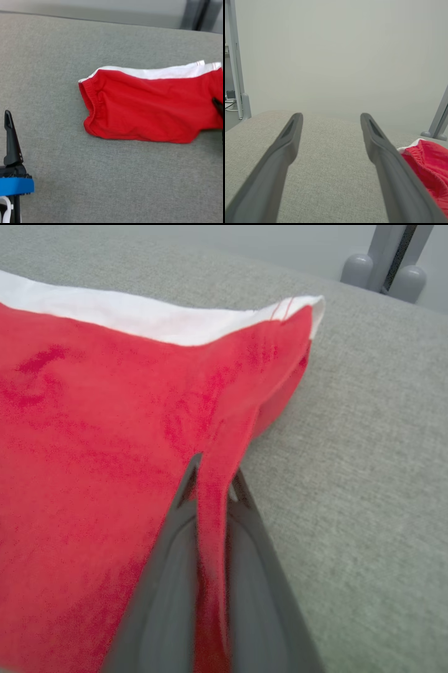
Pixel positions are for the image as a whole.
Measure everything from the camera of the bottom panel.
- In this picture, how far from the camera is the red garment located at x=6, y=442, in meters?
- 0.118 meters, roughly.
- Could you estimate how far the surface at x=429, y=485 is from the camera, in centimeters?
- About 11.8 centimeters.
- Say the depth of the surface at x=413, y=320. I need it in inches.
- I'd say 7.2 inches.
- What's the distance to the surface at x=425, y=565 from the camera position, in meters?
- Somewhere near 0.102 meters.
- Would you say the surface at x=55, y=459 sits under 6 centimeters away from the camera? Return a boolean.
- False
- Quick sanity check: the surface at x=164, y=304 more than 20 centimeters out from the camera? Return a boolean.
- False
